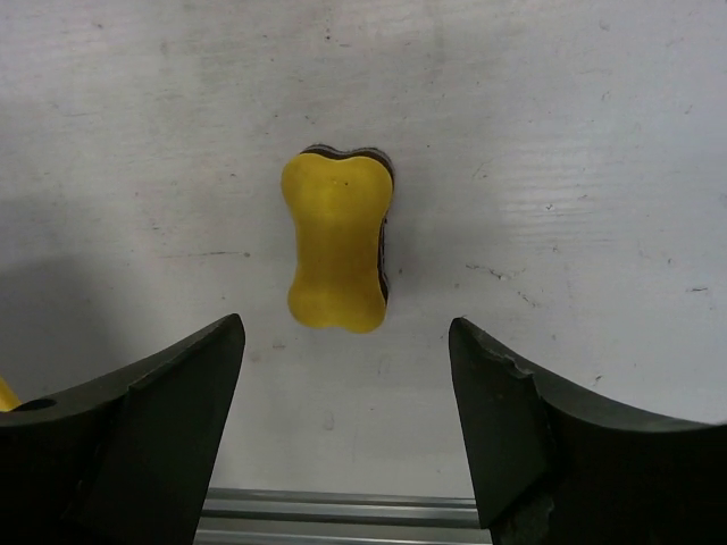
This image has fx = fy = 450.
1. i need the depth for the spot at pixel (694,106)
5.8 inches.
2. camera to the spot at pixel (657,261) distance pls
6.9 inches.
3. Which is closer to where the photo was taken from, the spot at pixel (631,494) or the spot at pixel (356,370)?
The spot at pixel (631,494).
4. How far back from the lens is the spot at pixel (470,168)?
6.6 inches.
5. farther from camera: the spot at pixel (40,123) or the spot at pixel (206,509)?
The spot at pixel (206,509).
